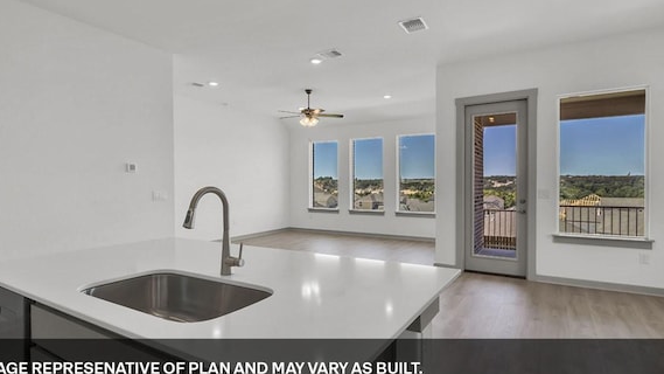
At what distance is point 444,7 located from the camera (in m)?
3.44

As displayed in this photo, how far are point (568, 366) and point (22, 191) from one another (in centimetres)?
450

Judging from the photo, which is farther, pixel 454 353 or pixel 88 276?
pixel 454 353

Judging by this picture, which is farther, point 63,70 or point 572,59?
point 572,59

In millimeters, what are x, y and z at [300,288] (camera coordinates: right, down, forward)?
(-116, 370, 1350)

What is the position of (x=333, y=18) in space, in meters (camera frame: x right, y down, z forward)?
(0.01, -1.65, 3.64)

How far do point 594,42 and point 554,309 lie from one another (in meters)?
3.02

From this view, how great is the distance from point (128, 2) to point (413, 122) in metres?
5.98

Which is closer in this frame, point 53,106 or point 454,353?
point 454,353

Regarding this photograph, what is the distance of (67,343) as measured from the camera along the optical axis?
1186 mm

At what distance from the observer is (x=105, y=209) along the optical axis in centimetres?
384

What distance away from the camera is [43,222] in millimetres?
3356

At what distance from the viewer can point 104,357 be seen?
1.07 metres

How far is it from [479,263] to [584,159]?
1.79 m

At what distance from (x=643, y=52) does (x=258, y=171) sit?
6.85 metres

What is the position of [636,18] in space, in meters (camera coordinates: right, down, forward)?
(3.03, -1.68, 3.73)

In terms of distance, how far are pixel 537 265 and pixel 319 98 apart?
4564 mm

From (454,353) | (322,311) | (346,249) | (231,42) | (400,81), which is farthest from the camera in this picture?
(346,249)

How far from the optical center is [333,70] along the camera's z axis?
5316 mm

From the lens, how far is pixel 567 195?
4521 millimetres

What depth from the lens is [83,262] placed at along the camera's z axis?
5.77 ft

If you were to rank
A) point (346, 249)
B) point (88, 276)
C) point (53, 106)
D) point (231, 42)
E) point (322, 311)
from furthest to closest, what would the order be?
point (346, 249) > point (231, 42) > point (53, 106) > point (88, 276) > point (322, 311)

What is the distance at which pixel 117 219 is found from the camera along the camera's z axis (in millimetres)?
3956
